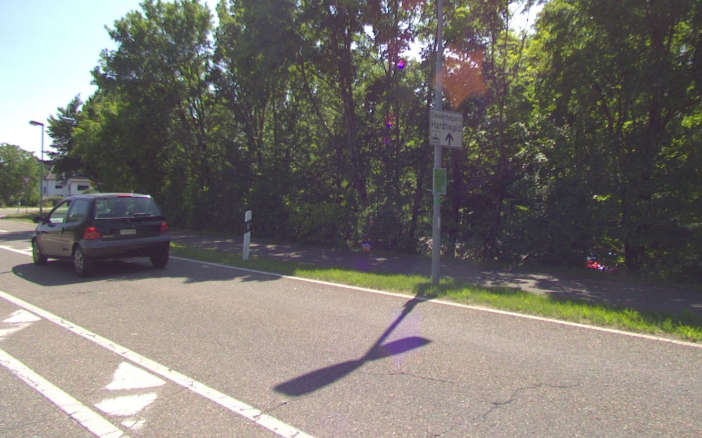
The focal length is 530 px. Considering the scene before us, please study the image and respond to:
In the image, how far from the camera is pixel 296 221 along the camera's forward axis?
1928 centimetres

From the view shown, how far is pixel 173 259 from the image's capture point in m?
8.98

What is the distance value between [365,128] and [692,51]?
41.9 feet

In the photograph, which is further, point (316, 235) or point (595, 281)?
point (316, 235)

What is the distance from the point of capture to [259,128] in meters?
24.3

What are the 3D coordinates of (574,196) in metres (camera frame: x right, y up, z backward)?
(5.16, 0.50, -11.89)

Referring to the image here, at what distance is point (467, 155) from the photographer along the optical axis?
14853 mm

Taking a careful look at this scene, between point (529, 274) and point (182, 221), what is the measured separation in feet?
23.6

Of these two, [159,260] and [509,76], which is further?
[509,76]

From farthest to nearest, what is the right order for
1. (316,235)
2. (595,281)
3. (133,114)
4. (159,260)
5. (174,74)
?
(174,74), (133,114), (316,235), (595,281), (159,260)

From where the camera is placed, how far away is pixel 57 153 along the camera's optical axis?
4548 centimetres

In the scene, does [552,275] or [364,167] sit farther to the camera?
[364,167]

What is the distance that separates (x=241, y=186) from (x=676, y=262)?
16.8 metres

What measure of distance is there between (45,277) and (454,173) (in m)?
10.8

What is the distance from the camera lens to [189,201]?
2626cm

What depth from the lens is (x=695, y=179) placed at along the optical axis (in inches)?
395

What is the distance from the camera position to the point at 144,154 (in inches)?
1094

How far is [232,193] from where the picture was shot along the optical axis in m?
23.3

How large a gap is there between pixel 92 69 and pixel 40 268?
15.2 meters

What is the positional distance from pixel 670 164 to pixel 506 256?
5.01 meters

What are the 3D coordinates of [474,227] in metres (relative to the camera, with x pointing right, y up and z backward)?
(3.81, -0.24, -16.05)

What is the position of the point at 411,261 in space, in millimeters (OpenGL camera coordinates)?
(1584, -1069, -13824)

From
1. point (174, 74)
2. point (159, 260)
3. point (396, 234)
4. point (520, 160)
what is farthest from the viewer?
point (174, 74)
